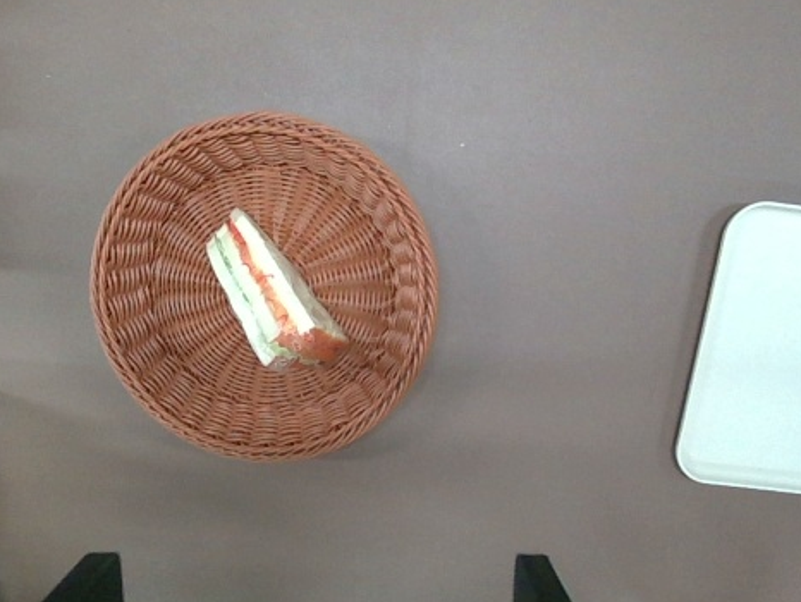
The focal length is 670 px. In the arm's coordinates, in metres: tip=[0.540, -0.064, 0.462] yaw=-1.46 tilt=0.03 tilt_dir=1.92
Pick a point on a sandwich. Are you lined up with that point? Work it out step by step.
Sandwich: pixel (272, 291)
Where the gripper would land: (370, 324)
Gap right in the picture ≈ -0.072 m
Gap up in the picture ≈ 0.038 m
Picture right, in the arm's axes = (cos(yaw), sin(yaw)) = (cos(-1.46), sin(-1.46)) = (0.111, -0.994)
Picture up, in the arm's axes = (-sin(yaw), cos(yaw)) = (0.994, 0.111)
Move = gap right × picture right + gap up × picture up = -0.072 × (0.111, -0.994) + 0.038 × (0.994, 0.111) = (0.030, 0.076) m
Target = tip + move = (0.540, -0.064) + (0.030, 0.076) = (0.570, 0.012) m
Distance to move = √(0.030² + 0.076²) = 0.082 m
Lined up (within 0.02 m)? 0.082 ≥ 0.02, so no
